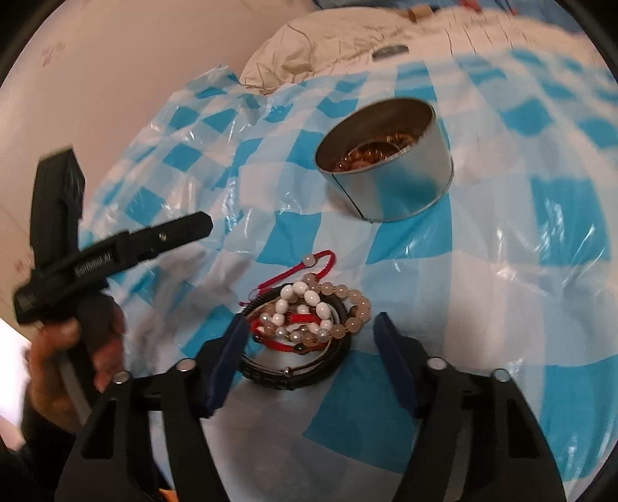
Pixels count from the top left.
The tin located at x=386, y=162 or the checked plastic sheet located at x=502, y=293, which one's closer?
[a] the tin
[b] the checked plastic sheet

[b] the checked plastic sheet

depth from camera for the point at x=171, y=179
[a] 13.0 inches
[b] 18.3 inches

[a] 13.0 inches

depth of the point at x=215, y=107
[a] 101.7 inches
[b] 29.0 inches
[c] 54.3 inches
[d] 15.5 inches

[d] 15.5 inches

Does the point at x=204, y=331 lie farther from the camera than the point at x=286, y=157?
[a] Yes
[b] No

[b] No

